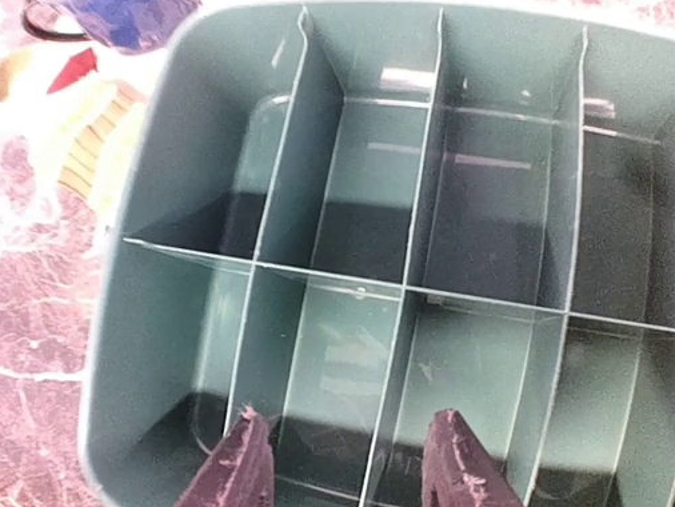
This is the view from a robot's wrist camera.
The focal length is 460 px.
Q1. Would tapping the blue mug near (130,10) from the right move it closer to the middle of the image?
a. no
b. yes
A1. a. no

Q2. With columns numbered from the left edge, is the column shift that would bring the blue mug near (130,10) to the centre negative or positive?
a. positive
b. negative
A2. a. positive

